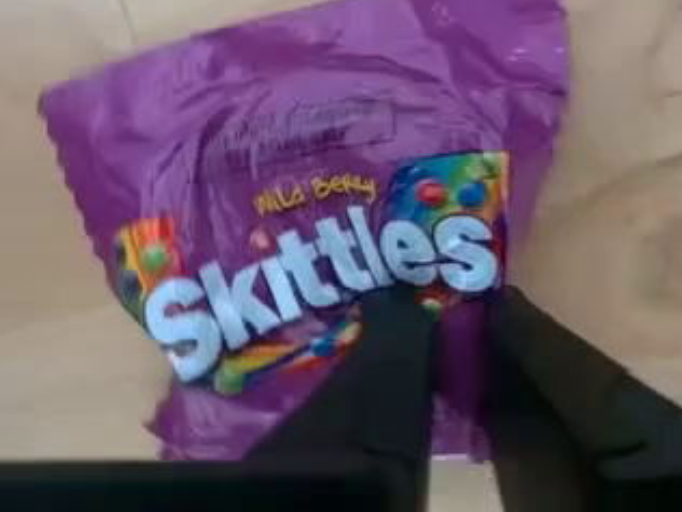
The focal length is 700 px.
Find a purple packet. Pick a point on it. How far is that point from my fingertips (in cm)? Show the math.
Where the fingertips would meet: at (450, 322), depth ≈ 11.0 cm
Purple packet: at (305, 156), depth ≈ 9.6 cm
Ahead = object depth - fingertip depth = 9.6 - 11.0 = -1.4 cm
Right of the fingertips ≈ -2.1 cm
Down from the fingertips ≈ -2.5 cm
Total distance = sqrt(ahead^2 + right^2 + down^2) = sqrt((-1.4)^2 + (-2.1)^2 + (-2.5)^2) = 3.6 cm
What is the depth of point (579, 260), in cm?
10.2
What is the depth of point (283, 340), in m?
0.102
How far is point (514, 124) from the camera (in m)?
0.093
